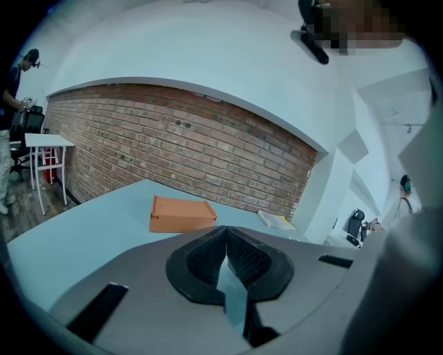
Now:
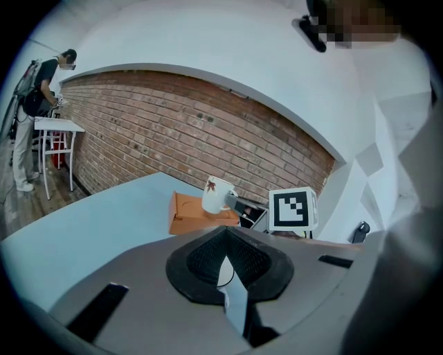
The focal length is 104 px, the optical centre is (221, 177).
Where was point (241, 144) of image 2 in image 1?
[219, 146]
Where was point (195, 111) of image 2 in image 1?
[174, 119]
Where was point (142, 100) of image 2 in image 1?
[125, 113]
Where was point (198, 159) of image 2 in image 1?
[180, 164]
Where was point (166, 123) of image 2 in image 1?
[148, 132]
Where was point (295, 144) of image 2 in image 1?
[273, 141]
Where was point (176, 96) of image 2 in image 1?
[155, 106]
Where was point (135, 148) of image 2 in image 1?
[122, 159]
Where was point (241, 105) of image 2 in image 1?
[217, 109]
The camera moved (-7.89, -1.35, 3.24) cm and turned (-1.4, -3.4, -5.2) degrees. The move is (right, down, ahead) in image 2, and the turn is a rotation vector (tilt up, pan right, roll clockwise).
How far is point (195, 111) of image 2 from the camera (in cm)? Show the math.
Match in image 1: (174, 119)
Lens distortion: too large to triangulate
Estimated depth: about 58.3 cm
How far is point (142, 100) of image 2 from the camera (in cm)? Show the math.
Match in image 1: (125, 113)
Lens distortion: too large to triangulate
Estimated depth: about 55.6 cm
